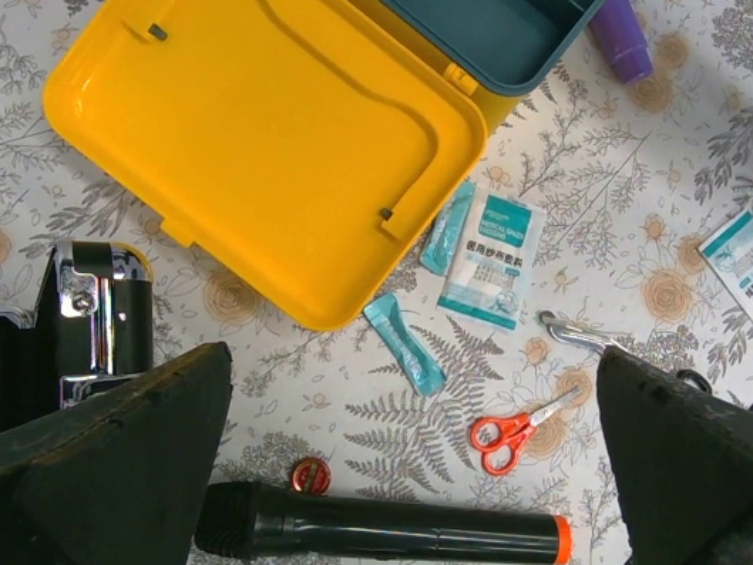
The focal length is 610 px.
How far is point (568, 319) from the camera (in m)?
0.461
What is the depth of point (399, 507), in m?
0.396
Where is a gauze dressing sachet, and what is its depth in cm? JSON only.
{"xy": [487, 283], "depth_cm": 45.1}
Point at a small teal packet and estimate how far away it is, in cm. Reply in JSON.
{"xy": [390, 323], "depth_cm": 43.5}
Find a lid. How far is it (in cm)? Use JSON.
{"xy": [235, 94], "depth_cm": 36.0}
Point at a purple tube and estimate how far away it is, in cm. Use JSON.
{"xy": [612, 24], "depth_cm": 47.3}
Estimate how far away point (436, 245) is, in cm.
44.7
